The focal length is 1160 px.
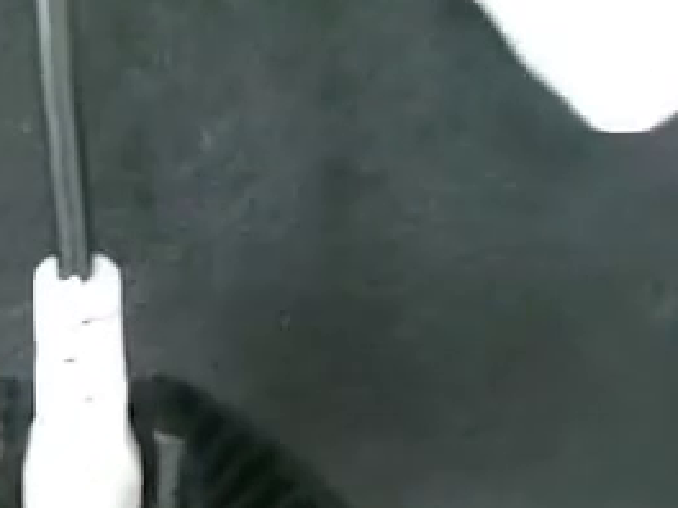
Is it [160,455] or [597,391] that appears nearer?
[160,455]

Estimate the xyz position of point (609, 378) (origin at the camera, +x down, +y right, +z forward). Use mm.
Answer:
(17, 35, 164)

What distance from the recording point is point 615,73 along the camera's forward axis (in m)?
0.120

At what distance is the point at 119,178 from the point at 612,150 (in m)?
0.060

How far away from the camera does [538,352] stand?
0.161m

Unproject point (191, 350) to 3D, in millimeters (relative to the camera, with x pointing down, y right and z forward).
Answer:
(13, -19, 155)

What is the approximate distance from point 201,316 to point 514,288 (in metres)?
0.040

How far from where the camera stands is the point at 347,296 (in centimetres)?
15.4

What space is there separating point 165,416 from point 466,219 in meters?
0.048

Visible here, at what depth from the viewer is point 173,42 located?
13.6cm

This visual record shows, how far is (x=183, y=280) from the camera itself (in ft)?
0.492

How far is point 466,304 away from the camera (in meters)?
0.156

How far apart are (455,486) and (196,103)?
0.222 feet

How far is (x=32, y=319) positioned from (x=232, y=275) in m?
0.027

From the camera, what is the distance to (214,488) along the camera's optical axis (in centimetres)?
11.2

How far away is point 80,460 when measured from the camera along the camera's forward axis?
0.116 metres

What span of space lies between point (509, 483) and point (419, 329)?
2.9cm

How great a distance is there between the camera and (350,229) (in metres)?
0.150

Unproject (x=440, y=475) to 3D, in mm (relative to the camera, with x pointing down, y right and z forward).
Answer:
(31, 14, 168)
